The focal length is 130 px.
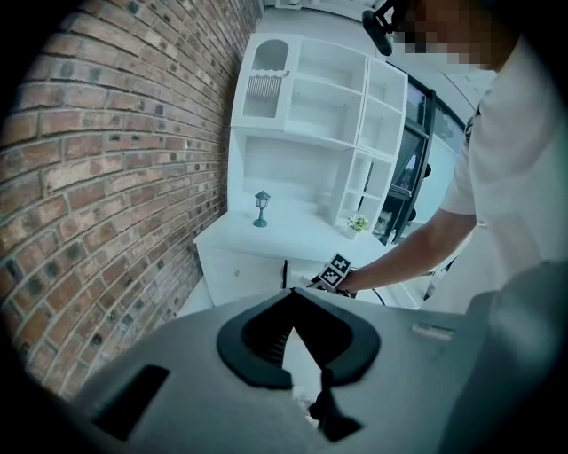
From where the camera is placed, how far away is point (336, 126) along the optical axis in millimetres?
767

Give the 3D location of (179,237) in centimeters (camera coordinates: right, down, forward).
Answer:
(-52.8, 5.8, 55.7)

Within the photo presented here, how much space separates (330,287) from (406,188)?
175.2cm

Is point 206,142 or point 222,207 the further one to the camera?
point 222,207

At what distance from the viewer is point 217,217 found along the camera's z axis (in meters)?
0.955

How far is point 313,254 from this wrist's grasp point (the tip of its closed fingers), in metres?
0.481

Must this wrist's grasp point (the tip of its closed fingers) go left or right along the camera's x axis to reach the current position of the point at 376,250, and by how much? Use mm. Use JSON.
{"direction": "right", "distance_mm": 507}

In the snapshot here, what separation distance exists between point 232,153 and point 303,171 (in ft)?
1.722

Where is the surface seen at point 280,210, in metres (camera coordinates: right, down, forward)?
(-0.041, -0.106, 0.948)

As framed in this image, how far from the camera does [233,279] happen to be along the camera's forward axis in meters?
0.598

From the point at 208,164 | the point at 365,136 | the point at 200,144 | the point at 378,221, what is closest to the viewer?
the point at 200,144

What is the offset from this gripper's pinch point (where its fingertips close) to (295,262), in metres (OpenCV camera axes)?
(0.033, 0.113, 0.468)

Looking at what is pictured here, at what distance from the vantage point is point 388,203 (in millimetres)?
1426

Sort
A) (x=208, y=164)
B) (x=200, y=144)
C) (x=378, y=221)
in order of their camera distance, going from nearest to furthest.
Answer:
1. (x=200, y=144)
2. (x=208, y=164)
3. (x=378, y=221)

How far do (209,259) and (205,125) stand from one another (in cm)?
69.7

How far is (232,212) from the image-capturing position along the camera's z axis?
825mm

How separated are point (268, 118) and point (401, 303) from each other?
1.123 meters

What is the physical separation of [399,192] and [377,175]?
2.922 ft

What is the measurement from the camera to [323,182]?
1007 mm

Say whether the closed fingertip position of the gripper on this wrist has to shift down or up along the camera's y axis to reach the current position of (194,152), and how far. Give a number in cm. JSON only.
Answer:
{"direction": "up", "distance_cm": 42.4}

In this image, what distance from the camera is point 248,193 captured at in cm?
103.8

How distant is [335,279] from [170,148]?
77.6 cm

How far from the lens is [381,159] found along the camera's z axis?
2.151 feet

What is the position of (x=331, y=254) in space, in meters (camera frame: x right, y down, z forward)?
(0.206, 0.136, 0.590)

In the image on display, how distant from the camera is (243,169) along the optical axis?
0.932 meters

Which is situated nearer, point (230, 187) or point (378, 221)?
point (230, 187)

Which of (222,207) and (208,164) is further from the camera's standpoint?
(222,207)
